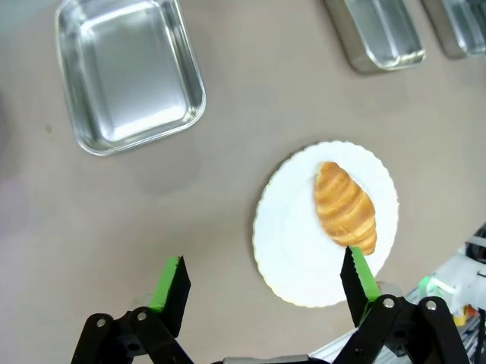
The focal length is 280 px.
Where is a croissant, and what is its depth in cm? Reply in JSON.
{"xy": [345, 207], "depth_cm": 30.7}
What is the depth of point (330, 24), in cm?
32.8
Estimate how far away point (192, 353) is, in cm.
32.1
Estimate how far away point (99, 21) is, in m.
0.251
